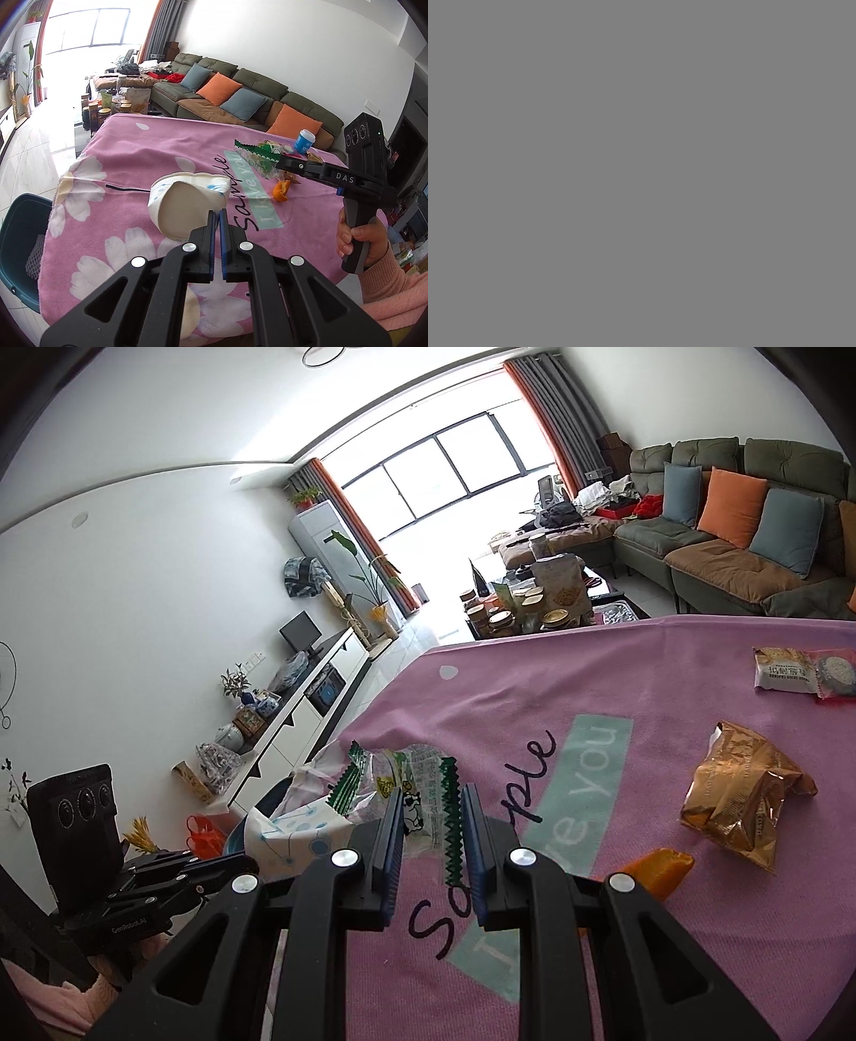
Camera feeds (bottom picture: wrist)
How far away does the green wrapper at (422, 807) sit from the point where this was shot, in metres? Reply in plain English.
About 0.13 m.
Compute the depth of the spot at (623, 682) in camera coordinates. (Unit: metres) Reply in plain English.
The depth is 0.22 m.
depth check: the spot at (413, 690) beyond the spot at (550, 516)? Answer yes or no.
No
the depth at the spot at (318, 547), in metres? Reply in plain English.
Its depth is about 2.88 m.
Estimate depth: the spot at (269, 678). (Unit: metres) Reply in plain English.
Somewhere near 2.27 m.
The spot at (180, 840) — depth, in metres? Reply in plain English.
It's 1.28 m away.
